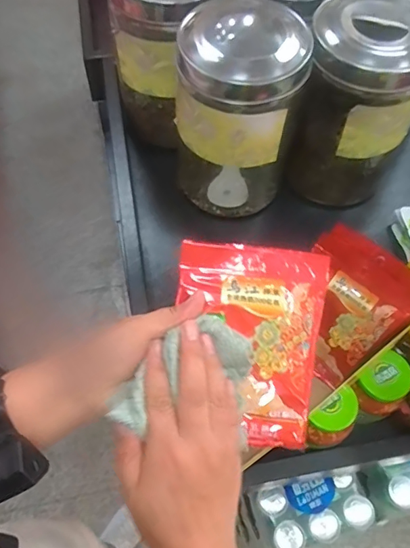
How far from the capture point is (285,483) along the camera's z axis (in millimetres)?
825

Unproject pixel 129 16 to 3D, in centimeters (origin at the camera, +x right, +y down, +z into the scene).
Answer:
(-10.6, -36.3, 70.6)

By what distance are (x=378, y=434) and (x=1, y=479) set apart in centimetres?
47.3

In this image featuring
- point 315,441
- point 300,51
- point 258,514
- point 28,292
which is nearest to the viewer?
point 315,441

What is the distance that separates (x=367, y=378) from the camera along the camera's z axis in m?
0.576

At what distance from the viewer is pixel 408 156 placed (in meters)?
0.922

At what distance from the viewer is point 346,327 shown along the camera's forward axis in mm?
511

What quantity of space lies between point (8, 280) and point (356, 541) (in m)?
1.315

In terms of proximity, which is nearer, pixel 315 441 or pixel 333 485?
pixel 315 441

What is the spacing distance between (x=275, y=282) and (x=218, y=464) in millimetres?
143

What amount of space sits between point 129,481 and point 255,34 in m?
0.543

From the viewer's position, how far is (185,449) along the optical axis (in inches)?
12.94

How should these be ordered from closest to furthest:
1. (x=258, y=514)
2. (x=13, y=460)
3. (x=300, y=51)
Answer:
(x=13, y=460) < (x=300, y=51) < (x=258, y=514)

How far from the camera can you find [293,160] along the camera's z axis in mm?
778

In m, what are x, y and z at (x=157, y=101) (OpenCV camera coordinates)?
(-0.078, -0.283, 0.814)

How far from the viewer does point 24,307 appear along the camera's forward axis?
166.7cm

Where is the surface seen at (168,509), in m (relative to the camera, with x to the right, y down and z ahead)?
(-0.025, 0.162, 0.326)

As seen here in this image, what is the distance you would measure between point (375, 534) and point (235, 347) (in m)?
1.112

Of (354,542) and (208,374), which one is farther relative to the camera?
(354,542)

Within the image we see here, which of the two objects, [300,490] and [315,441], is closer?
[315,441]

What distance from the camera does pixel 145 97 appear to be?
815 mm

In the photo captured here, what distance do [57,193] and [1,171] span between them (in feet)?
0.784

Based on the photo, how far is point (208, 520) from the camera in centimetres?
33.4
